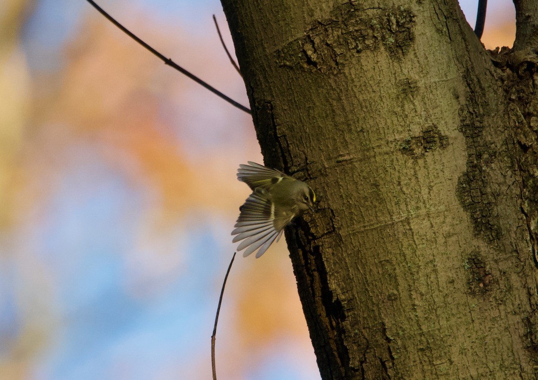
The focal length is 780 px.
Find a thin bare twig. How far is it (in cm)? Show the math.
Pixel: (226, 48)
Edge pixels: (213, 15), (241, 77)
Size in pixels = √((241 - 213)² + (77 - 15)²) = 68 px
True size ≈ 5.6 cm
Distance from the camera = focal length × true size / size in pixels = 780 × 5.6 / 68 = 64.2 cm
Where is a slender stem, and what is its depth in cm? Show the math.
Pixel: (217, 320)
Edge pixels: (213, 379), (234, 252)
Size in pixels = √((234 - 213)² + (379 - 252)²) = 129 px
True size ≈ 9.1 cm
Distance from the camera = focal length × true size / size in pixels = 780 × 9.1 / 129 = 55.0 cm
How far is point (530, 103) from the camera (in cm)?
51.1
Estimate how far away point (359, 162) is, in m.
0.467
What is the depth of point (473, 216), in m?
0.467
